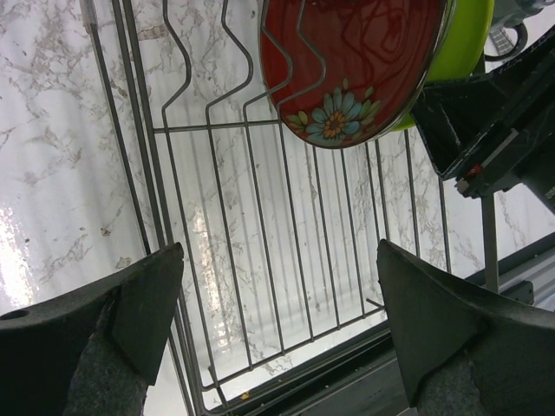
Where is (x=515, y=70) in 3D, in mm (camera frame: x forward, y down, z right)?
(167, -69, 116)

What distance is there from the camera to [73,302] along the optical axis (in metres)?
0.09

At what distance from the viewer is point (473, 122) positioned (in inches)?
7.85

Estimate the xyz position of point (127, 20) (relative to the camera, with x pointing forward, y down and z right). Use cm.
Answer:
(23.6, -13.3, -10.8)

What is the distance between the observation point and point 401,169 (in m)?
0.38

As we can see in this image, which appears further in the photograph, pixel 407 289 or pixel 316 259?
pixel 316 259

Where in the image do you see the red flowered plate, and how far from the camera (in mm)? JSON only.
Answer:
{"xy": [347, 61], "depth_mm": 225}

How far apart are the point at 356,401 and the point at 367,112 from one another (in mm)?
300

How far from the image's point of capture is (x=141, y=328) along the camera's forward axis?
10.8 centimetres

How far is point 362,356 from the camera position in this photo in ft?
1.18

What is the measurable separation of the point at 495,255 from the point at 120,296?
0.919ft

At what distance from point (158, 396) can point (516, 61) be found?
0.31m

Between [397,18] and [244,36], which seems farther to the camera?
[244,36]

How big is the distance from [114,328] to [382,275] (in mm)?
100

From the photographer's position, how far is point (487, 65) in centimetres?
44.8

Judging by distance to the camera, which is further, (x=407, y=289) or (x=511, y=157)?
(x=511, y=157)

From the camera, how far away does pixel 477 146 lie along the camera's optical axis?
189 millimetres

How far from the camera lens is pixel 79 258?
227 millimetres
